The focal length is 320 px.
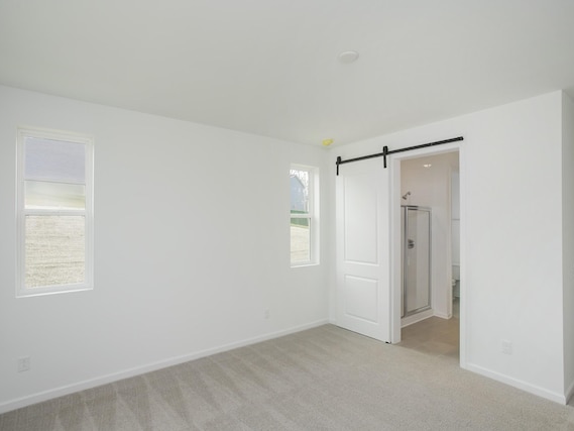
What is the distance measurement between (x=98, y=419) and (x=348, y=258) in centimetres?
326

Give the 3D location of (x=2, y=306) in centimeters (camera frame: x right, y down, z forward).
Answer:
(-229, 73, 247)

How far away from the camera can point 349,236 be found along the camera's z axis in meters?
4.45

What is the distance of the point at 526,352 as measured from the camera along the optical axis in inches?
114

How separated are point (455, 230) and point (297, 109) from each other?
4843 millimetres

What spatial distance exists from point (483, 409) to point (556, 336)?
2.95 feet

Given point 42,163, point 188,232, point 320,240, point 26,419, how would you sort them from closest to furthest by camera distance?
point 26,419 → point 42,163 → point 188,232 → point 320,240

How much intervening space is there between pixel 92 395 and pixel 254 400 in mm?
1416

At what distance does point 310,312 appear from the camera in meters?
4.53

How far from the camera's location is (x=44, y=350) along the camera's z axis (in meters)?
2.62

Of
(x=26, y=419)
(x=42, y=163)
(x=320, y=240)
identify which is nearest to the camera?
(x=26, y=419)

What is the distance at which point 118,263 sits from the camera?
9.79ft

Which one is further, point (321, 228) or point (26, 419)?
point (321, 228)

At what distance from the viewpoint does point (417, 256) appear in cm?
500

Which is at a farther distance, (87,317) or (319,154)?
(319,154)

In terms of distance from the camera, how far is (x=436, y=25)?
1830 mm

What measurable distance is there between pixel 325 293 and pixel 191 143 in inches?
112

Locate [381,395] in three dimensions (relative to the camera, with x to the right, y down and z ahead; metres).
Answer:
(0.82, 1.56, 2.75)

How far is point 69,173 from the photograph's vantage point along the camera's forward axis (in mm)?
2870

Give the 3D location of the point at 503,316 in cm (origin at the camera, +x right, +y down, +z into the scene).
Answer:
(204, 95, 303)

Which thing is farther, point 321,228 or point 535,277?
point 321,228

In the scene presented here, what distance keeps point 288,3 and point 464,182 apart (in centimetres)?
259

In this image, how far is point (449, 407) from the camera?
2.57 metres
